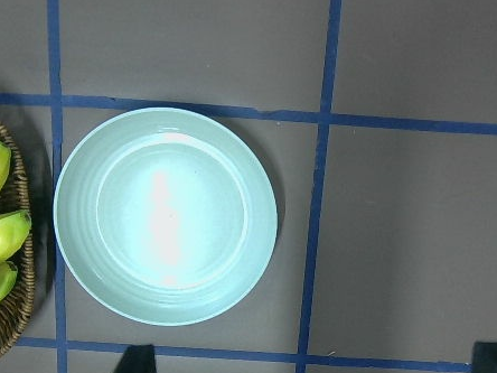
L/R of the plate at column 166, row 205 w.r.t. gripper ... left
